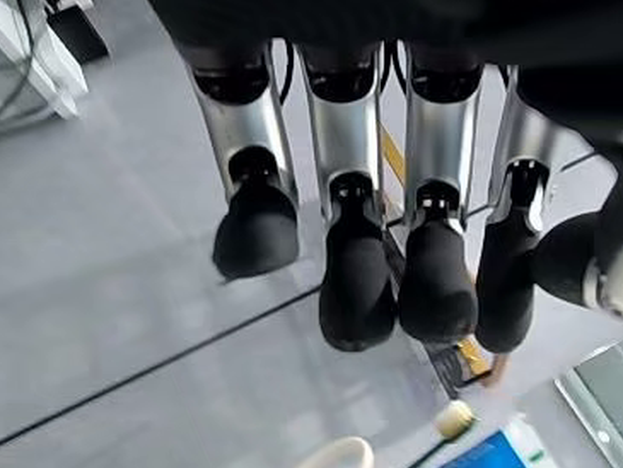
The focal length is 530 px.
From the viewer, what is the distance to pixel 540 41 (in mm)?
58

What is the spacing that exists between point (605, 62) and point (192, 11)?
0.059 metres

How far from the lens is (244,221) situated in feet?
0.426

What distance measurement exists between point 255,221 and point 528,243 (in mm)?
66

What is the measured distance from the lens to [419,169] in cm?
14.0

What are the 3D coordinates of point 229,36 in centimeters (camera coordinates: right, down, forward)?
(-1.2, -3.1, 9.0)

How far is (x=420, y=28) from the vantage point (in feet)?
0.251

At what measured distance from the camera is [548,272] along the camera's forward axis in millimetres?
113

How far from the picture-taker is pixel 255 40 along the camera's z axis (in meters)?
0.089

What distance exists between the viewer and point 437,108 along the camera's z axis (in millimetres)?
128

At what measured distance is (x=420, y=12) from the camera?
0.073 metres

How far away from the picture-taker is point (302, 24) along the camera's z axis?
0.081 meters

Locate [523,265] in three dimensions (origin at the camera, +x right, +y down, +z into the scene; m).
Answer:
(0.052, 0.008, 0.124)

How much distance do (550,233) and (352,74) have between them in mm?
62

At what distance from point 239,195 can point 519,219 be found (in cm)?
6.9

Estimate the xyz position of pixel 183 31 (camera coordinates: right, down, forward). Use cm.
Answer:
(-2.0, -3.3, 9.4)

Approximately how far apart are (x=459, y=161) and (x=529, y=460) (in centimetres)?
22.4
